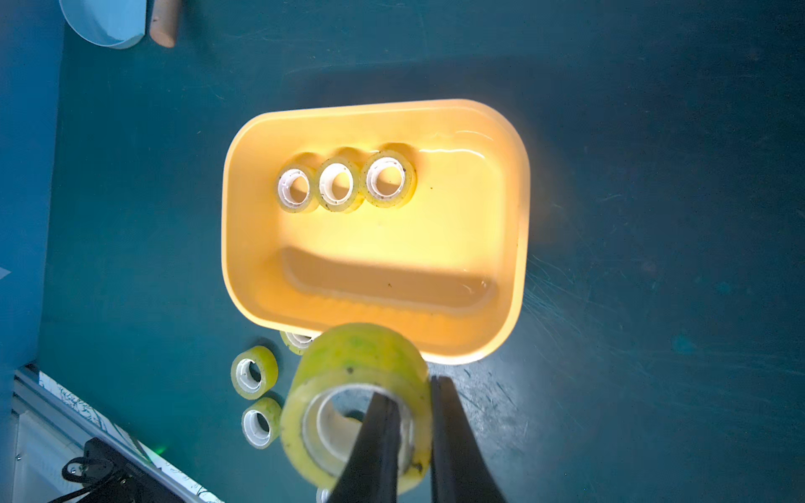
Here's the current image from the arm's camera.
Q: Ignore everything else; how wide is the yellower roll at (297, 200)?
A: That'd be about 3.4 centimetres.
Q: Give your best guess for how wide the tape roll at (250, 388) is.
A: Roughly 5.4 centimetres.
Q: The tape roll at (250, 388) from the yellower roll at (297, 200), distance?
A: Looks like 19.8 centimetres.
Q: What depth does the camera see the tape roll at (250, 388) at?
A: It's roughly 30.5 centimetres from the lens.
